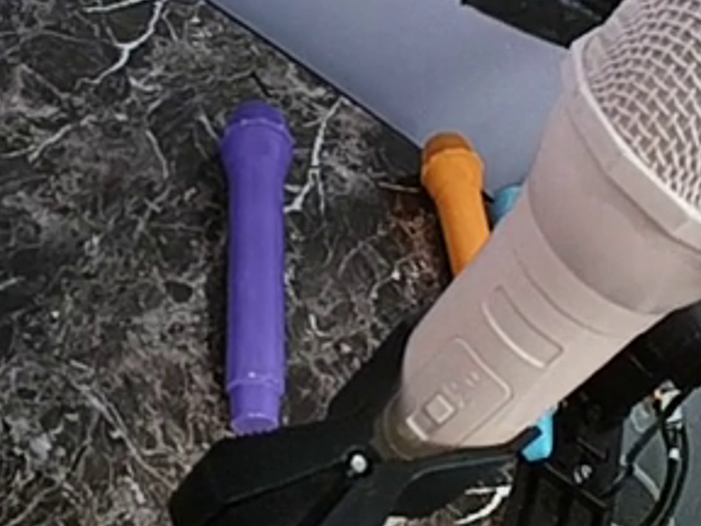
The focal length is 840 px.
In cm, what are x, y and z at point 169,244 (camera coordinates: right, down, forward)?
(-10.7, -1.0, 48.6)

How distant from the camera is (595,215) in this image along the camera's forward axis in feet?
0.407

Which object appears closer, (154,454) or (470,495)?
(154,454)

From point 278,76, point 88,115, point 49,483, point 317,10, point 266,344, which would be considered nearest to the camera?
point 49,483

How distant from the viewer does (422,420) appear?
164 mm

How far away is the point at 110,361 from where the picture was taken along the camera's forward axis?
415 millimetres

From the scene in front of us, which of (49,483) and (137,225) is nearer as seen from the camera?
(49,483)

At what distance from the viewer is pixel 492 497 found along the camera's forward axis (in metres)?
0.501

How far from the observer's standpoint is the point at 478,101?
2.441 ft

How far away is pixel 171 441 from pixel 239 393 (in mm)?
43

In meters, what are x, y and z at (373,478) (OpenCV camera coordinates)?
(0.006, 0.043, 0.165)

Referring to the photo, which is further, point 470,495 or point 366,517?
point 470,495

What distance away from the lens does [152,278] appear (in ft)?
1.526

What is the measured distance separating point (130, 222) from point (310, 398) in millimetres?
148

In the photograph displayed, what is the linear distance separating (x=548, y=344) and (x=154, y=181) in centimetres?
40.5

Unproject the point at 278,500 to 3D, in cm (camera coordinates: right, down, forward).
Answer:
(-1.3, 4.6, 15.9)

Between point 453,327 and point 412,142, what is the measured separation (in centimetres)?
57.3

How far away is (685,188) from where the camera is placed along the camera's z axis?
114mm

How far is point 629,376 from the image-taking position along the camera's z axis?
1.832 feet

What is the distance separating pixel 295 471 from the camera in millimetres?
163

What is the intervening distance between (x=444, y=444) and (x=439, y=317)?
0.085 feet

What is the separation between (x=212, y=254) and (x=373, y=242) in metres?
0.135

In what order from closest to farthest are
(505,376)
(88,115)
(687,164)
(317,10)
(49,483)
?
(687,164), (505,376), (49,483), (88,115), (317,10)
